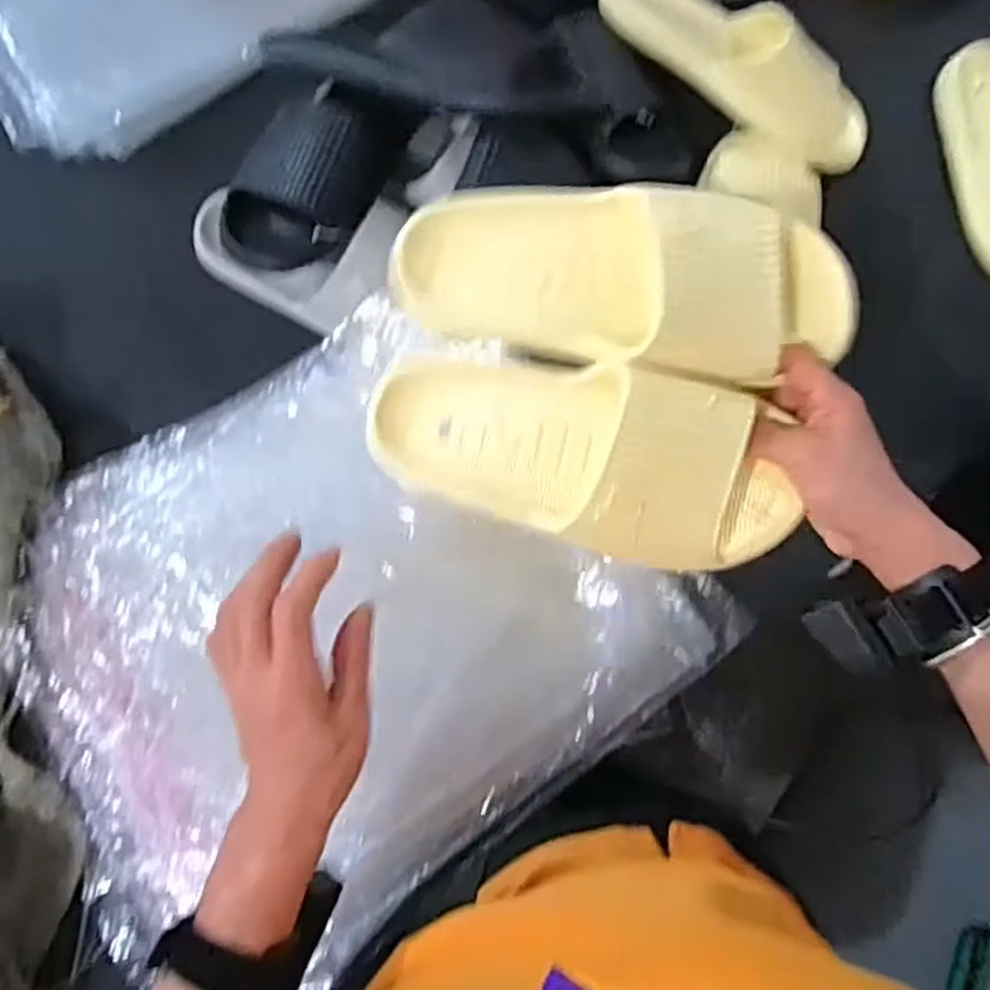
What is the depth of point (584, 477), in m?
0.417
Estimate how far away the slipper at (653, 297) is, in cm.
44.9
